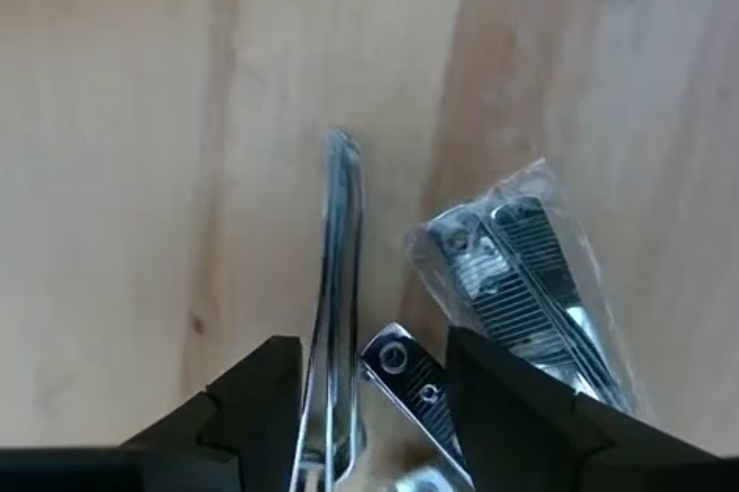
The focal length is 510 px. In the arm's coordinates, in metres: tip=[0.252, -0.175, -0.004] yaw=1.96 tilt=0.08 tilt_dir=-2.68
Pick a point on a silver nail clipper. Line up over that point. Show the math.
Silver nail clipper: at (336, 308)
Where the gripper would land: (371, 344)
Offset right in the picture ≈ -0.007 m
Offset up in the picture ≈ 0.008 m
Picture right, in the arm's axes = (cos(yaw), sin(yaw)) = (cos(1.96), sin(1.96)) = (-0.379, 0.925)
Picture up, in the arm's axes = (-sin(yaw), cos(yaw)) = (-0.925, -0.379)
Move = offset right · picture right + offset up · picture up = -0.007 · (-0.379, 0.925) + 0.008 · (-0.925, -0.379) = (-0.005, -0.010) m
Goal = tip + move = (0.252, -0.175) + (-0.005, -0.010) = (0.247, -0.185) m
Length of the move = √((-0.005)² + (-0.010)²) = 0.011 m
Lined up before the move (within 0.02 m)? 0.011 < 0.02, so yes
